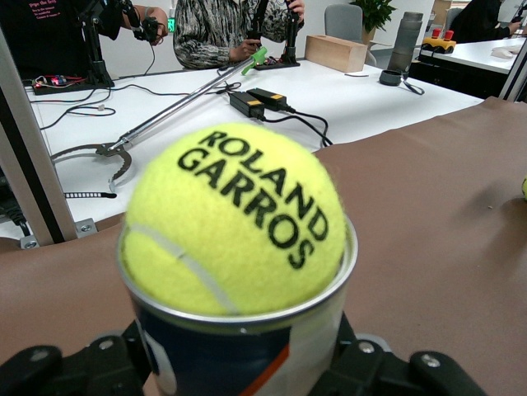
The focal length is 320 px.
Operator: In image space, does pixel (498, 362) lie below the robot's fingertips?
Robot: yes
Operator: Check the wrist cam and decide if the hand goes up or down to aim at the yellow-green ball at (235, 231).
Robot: up
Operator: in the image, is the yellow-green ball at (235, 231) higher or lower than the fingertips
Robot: higher
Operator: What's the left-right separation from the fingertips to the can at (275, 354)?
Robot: 0.5 inches to the right
